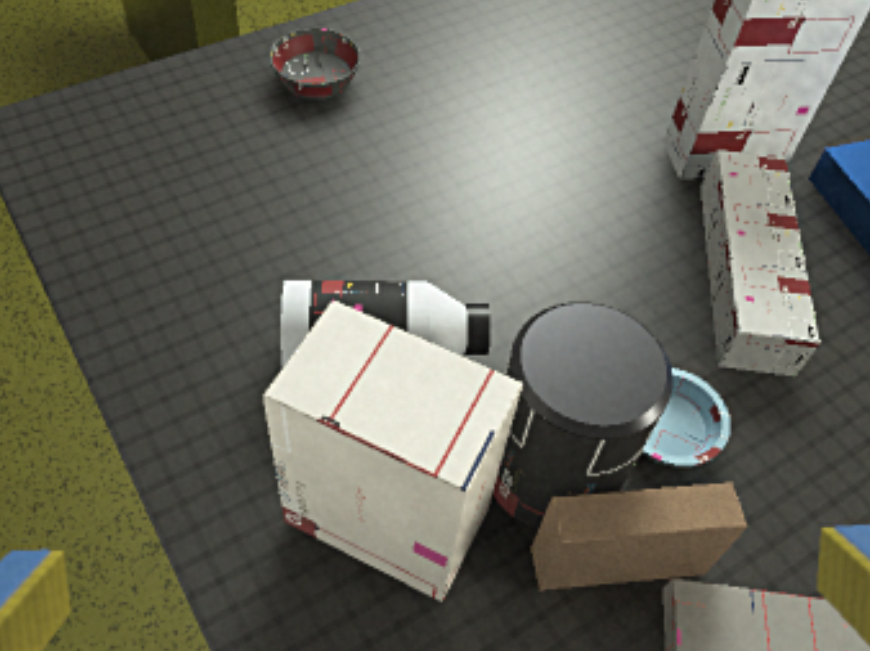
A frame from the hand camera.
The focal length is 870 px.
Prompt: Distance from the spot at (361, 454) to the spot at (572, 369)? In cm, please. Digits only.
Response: 10.4

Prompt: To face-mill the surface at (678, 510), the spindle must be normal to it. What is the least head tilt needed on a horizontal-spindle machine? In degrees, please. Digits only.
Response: 90

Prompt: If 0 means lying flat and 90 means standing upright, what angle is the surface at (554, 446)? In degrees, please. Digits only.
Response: 90

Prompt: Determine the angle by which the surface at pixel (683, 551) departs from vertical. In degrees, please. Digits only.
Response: 0

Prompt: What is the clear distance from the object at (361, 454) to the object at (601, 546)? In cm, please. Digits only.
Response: 2.9

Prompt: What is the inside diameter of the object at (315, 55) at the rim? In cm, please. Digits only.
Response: 6.6

